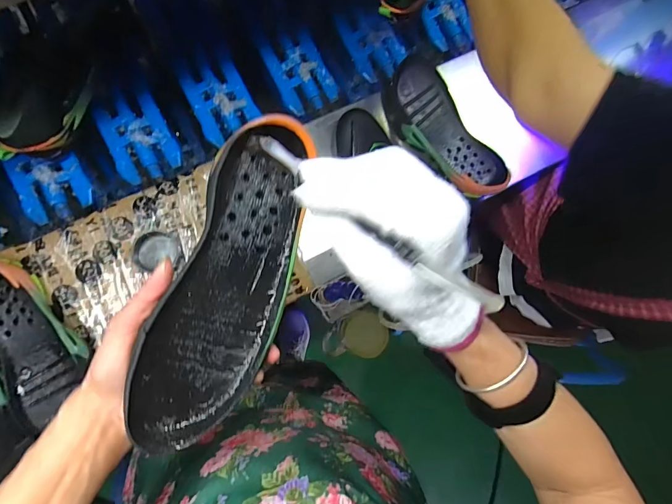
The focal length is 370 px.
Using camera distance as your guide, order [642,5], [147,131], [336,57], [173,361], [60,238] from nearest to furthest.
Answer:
[173,361], [60,238], [147,131], [336,57], [642,5]

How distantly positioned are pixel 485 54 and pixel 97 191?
72.7 centimetres

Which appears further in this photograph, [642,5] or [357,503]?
[642,5]

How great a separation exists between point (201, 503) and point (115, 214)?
0.39 m

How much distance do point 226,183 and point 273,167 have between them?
0.04 metres

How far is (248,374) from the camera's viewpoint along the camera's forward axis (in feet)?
0.97

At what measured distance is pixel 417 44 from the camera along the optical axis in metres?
0.87

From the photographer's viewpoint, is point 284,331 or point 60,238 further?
point 284,331

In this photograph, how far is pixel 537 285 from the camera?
668mm

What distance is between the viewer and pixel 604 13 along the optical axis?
1.17 metres

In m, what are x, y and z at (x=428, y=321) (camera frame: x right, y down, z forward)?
(0.063, 0.047, 0.254)

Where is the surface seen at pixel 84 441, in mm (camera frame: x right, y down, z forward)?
(-179, 135, 267)

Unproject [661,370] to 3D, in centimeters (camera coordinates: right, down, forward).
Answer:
(62.3, 22.6, 71.6)

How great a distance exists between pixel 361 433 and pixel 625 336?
1.875 ft

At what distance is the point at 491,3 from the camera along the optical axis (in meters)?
0.42

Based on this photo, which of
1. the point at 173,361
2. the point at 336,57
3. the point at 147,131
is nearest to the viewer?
the point at 173,361

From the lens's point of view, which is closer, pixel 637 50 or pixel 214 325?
pixel 214 325

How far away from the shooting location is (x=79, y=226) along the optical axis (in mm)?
523

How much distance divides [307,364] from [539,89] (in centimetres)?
60.4

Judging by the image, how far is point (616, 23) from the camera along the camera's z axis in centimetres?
114.1

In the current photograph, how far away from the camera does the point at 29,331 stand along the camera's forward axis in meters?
0.49

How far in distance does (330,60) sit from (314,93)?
27.0 centimetres

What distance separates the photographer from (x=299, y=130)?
0.28m
